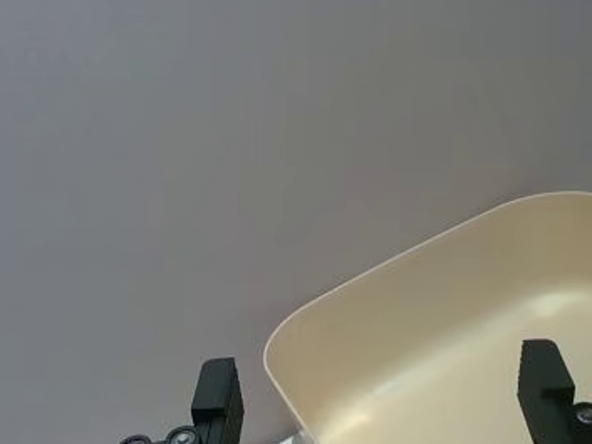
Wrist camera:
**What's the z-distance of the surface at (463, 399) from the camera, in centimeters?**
Around 38.2 centimeters

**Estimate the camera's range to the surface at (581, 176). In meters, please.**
Around 0.476 meters

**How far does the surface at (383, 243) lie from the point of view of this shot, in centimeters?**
Around 41.6 centimeters

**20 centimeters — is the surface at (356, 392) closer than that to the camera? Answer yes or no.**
No

